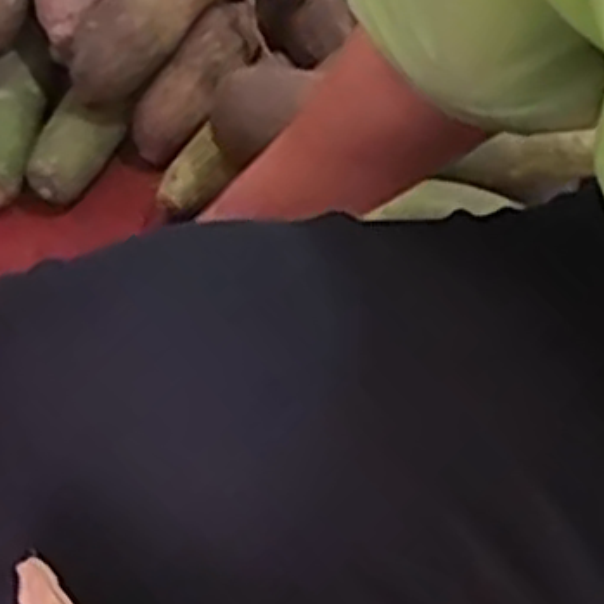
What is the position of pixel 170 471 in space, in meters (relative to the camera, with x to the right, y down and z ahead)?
(-0.029, 0.038, 0.246)

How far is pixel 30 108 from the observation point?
2.776 ft

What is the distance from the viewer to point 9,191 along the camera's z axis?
2.710 ft

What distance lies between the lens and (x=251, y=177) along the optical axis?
0.59 meters

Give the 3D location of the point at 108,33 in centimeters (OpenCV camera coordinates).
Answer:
(-14.6, -20.2, 82.2)

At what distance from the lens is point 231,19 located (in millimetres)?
876

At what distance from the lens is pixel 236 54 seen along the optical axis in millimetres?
878

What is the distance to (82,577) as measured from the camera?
9.30 inches

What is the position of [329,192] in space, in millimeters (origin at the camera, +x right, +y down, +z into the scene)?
(14, -57, 576)

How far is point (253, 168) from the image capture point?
0.60 metres

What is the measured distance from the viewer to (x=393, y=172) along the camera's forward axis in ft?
1.83

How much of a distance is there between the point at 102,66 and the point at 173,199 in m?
0.11

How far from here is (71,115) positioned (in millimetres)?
849

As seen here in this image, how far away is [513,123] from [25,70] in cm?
54.6
